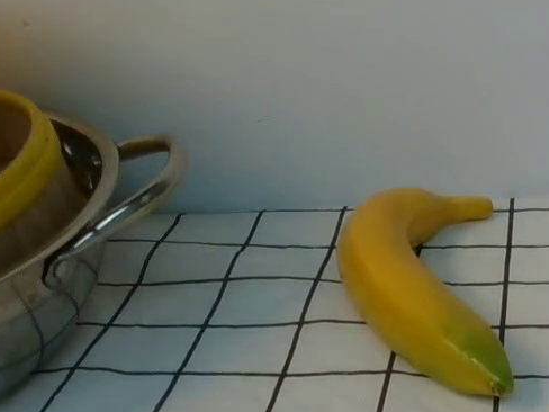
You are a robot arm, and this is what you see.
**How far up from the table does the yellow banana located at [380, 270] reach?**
It stands 0.031 m high.

